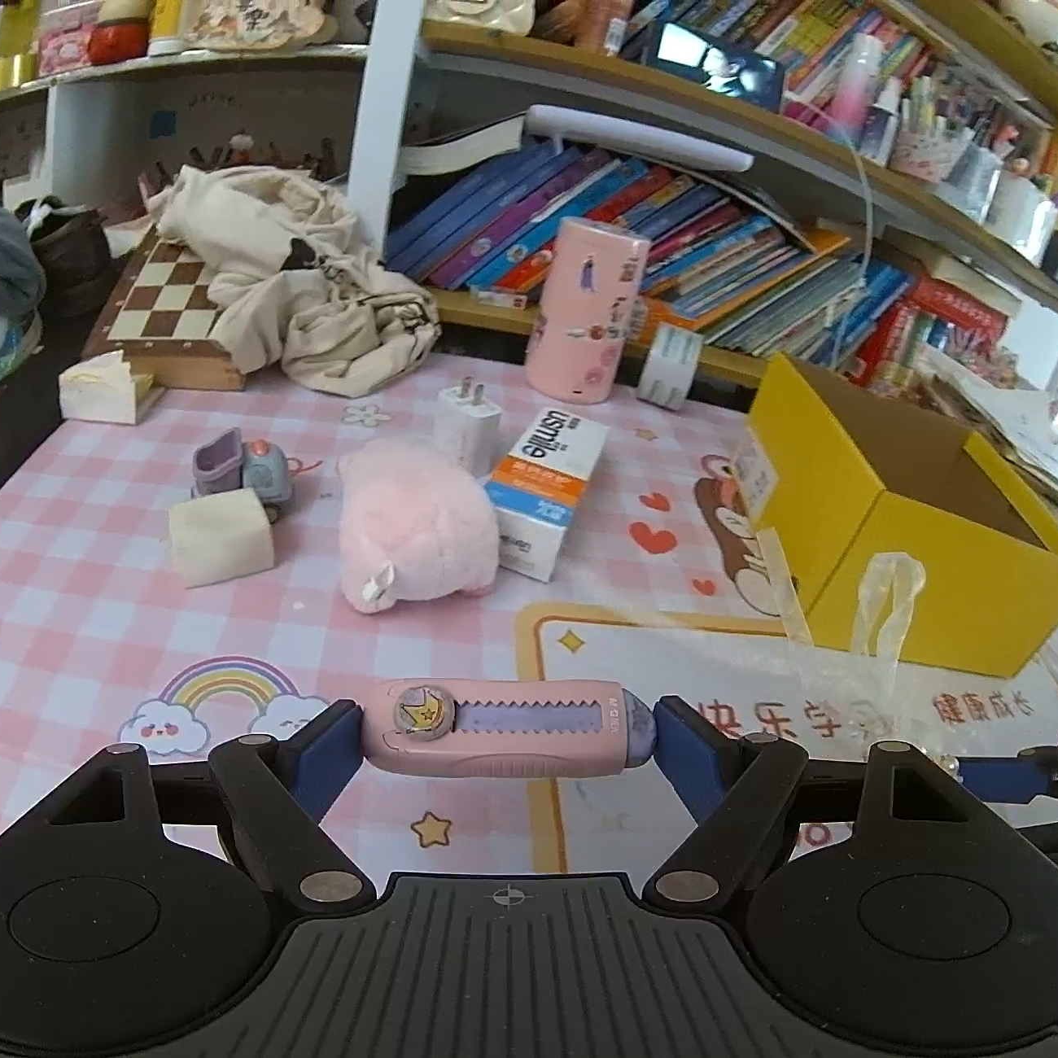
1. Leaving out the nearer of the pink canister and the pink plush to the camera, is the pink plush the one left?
No
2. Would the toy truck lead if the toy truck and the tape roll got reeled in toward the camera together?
Yes
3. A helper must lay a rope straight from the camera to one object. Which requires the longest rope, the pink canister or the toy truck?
The pink canister
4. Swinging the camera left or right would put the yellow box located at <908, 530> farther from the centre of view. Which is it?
Left
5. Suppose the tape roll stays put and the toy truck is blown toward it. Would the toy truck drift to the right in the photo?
Yes
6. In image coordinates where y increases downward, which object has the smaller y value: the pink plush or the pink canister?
The pink canister
